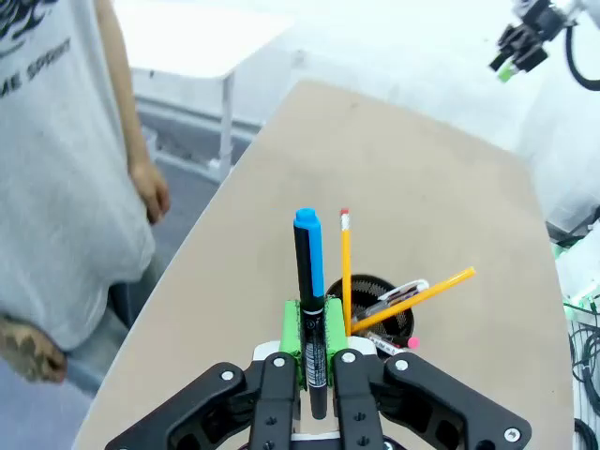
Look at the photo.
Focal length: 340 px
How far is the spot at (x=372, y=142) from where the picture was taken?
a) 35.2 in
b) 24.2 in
b
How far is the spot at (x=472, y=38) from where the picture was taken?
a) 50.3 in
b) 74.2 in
a
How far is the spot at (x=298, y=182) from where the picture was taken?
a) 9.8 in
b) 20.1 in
b
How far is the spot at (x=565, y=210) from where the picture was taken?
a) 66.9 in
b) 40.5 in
a
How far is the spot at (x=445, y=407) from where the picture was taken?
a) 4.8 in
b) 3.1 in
b
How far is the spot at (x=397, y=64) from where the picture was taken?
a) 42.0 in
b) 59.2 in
b
